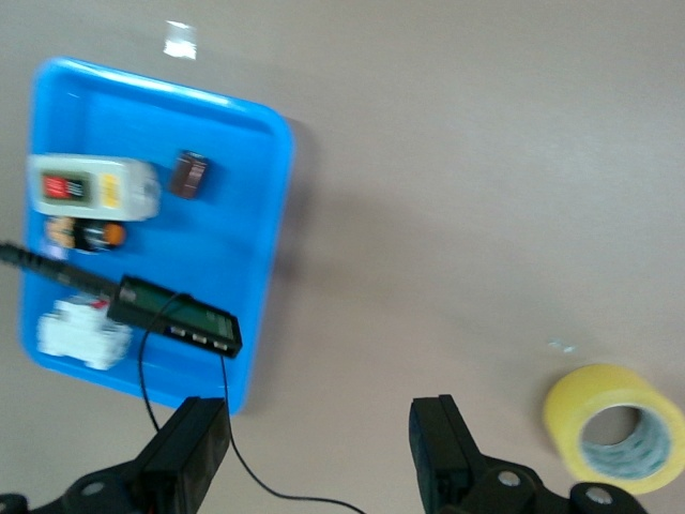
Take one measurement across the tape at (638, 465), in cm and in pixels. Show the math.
Physical size ≈ 10.8 cm
Opposite edges: (573, 473), (657, 389)
Size in the image = √((657 − 573)² + (473 − 389)²) = 119 px
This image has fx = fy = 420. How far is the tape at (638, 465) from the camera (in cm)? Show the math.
Depth = focal length × physical size / size in the image = 420 × 10.8 / 119 = 38.1 cm
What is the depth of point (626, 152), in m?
0.367
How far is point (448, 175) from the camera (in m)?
0.392
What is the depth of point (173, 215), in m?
0.437
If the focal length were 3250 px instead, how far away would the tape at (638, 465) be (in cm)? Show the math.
Depth = focal length × physical size / size in the image = 3250 × 10.8 / 119 = 295.0 cm
